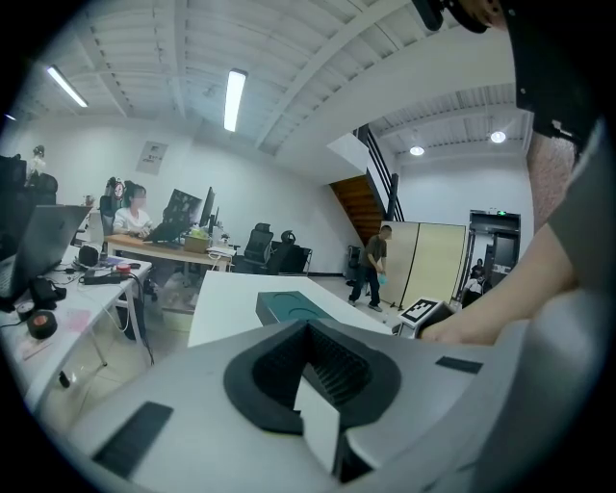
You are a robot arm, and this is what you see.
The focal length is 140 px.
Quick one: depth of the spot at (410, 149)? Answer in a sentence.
The photo places the spot at (410, 149) at a depth of 5.60 m.
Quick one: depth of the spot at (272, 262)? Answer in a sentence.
The photo places the spot at (272, 262) at a depth of 2.25 m.
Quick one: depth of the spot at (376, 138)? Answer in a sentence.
The photo places the spot at (376, 138) at a depth of 5.42 m.
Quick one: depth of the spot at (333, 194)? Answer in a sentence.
The photo places the spot at (333, 194) at a depth of 4.90 m.
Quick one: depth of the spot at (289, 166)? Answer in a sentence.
The photo places the spot at (289, 166) at a depth of 3.54 m.
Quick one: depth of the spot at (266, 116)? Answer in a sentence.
The photo places the spot at (266, 116) at a depth of 2.21 m.
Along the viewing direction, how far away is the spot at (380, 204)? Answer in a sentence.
From the lens, the spot at (380, 204) is about 4.04 m away.
